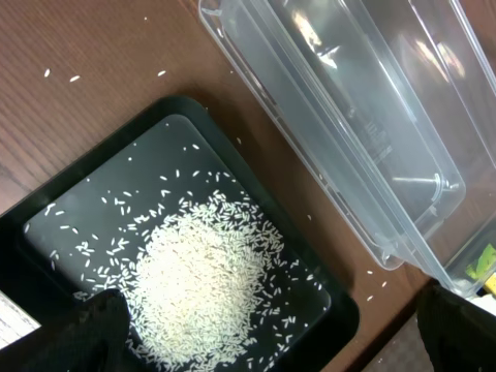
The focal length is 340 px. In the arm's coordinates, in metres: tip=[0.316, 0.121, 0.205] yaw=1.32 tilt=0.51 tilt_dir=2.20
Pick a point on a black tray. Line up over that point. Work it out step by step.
Black tray: at (16, 243)
Where the gripper would land: (188, 208)
Offset right in the picture ≈ -0.130 m
Offset up in the picture ≈ -0.023 m
Picture right, in the arm's axes = (cos(yaw), sin(yaw)) = (cos(1.32), sin(1.32)) = (0.248, 0.969)
Picture up, in the arm's axes = (-sin(yaw), cos(yaw)) = (-0.969, 0.248)
Move = offset right * picture right + offset up * picture up = -0.130 * (0.248, 0.969) + (-0.023) * (-0.969, 0.248) = (-0.010, -0.132) m
Goal = tip + move = (0.316, 0.121) + (-0.010, -0.132) = (0.306, -0.011) m
Length of the move = sqrt((-0.010)^2 + (-0.132)^2) = 0.132 m
Lined up already (within 0.02 m)? 0.132 >= 0.02, so no
